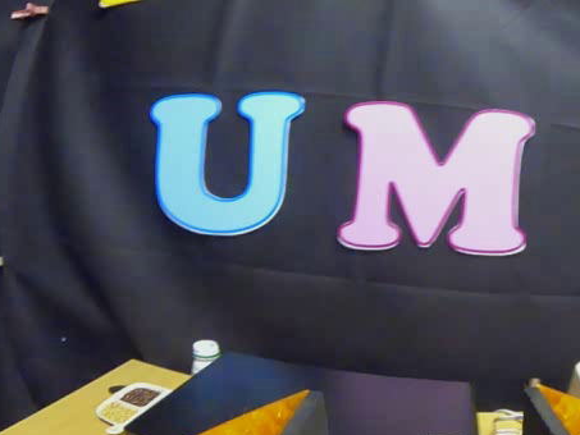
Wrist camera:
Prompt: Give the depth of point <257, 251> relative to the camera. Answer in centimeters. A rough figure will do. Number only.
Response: 84

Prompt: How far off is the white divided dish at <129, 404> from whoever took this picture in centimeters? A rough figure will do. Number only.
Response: 65

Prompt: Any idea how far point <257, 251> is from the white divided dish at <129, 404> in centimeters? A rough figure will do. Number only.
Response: 43

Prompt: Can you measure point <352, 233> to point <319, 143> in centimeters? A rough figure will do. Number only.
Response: 21

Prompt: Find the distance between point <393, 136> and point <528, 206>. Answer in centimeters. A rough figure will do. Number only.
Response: 31

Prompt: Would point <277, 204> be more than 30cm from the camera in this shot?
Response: yes

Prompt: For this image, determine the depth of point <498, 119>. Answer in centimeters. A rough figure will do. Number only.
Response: 72

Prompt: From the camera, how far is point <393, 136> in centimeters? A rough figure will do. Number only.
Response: 77

